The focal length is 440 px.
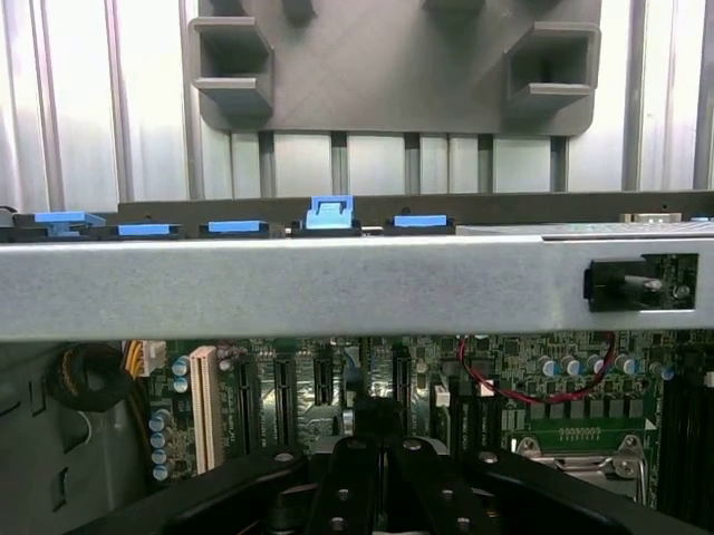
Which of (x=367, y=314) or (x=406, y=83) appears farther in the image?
(x=406, y=83)

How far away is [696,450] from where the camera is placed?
0.23m

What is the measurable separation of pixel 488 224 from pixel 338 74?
11.2 centimetres

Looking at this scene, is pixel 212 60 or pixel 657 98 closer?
pixel 212 60

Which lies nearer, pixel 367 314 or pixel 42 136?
pixel 367 314

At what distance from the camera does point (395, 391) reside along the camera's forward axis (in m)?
0.23

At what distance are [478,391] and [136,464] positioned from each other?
0.18m

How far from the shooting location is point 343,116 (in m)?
0.23

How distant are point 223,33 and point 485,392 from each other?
0.21 m

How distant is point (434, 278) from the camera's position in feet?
0.24

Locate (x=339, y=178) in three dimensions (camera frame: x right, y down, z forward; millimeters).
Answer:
(-9, -52, 243)

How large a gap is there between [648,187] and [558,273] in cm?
21.4

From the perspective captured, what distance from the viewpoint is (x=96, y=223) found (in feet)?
0.34

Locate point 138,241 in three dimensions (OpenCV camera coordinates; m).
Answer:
(-0.042, -0.006, 0.085)

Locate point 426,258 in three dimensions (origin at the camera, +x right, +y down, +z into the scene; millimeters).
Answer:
(12, -2, 74)

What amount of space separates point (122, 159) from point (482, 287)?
23.6cm

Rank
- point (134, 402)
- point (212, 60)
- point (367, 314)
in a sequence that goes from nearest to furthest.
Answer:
point (367, 314), point (212, 60), point (134, 402)

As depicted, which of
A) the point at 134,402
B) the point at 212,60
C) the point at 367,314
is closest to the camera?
the point at 367,314

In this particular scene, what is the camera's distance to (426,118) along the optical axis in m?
0.23

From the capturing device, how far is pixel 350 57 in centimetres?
23.2

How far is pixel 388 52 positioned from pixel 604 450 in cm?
24.2

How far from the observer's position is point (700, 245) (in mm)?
75

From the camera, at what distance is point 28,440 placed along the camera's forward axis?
162 millimetres
